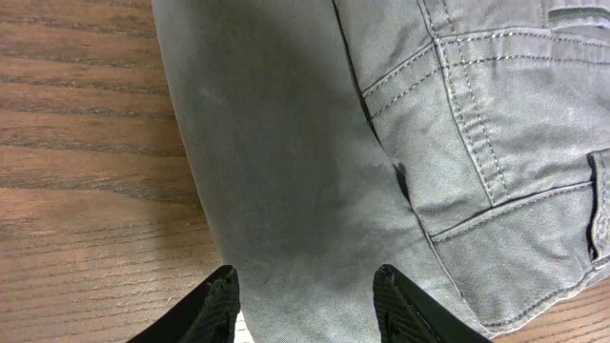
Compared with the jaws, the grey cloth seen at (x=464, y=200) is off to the right.
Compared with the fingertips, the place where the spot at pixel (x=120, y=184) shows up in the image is higher.
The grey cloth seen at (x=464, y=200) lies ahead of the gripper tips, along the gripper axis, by 3 cm.
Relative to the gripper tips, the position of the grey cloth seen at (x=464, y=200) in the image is higher.
